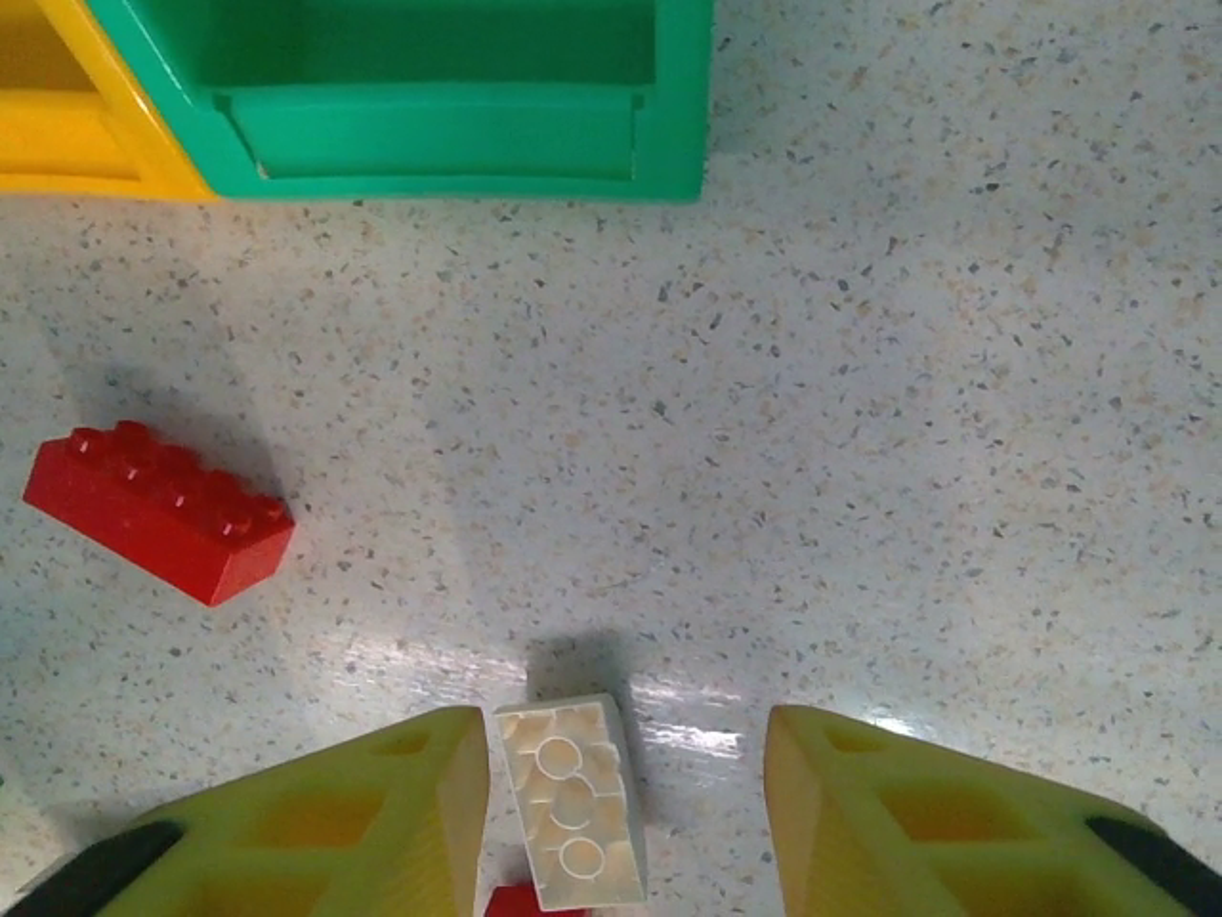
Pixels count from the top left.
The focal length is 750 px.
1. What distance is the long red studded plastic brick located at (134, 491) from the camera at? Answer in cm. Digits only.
20.5
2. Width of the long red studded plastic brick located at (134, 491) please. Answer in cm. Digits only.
3.7
